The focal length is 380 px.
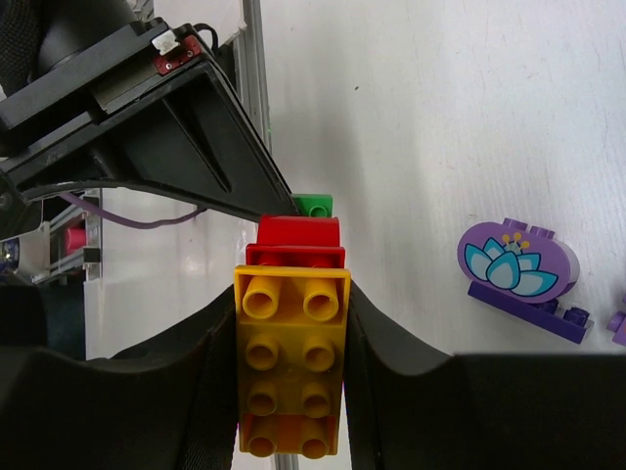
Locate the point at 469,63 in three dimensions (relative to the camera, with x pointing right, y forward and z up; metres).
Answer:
(0.113, 0.276, 0.129)

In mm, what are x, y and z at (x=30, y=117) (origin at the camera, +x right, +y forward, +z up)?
(-110, 147, 48)

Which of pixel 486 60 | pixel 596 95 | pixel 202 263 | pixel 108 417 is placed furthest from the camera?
pixel 202 263

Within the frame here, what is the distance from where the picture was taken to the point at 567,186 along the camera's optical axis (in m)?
0.231

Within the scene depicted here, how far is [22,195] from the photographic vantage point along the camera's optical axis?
160 millimetres

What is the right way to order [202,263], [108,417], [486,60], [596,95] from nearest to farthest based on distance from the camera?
[108,417] → [596,95] → [486,60] → [202,263]

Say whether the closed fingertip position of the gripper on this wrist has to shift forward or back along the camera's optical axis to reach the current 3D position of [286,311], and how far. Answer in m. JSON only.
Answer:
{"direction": "back", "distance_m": 0.032}

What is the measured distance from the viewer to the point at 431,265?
0.290 metres

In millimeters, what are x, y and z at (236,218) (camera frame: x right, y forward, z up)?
(-92, 458, 26)

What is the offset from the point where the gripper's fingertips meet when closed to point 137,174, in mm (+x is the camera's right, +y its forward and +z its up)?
(-73, 23, 46)

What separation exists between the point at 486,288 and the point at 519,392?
219 millimetres

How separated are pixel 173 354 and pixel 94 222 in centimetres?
85.5

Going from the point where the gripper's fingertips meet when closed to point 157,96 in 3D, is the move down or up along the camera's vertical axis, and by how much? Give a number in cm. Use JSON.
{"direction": "up", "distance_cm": 7.4}

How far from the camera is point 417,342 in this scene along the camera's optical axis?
0.283 ft

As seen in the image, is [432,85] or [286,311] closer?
[286,311]

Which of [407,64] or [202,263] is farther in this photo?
[202,263]

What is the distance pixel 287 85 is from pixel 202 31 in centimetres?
20.3

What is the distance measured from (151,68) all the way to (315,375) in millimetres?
134

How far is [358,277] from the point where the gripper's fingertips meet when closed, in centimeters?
19.3

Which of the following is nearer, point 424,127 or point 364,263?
point 424,127

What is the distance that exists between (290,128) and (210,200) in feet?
0.801

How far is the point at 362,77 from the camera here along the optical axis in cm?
34.1

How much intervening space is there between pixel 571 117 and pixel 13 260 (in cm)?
114.6

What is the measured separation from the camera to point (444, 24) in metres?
0.289

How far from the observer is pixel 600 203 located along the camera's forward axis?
0.220 m

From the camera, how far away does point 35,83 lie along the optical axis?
145mm

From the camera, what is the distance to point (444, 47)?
11.35 inches
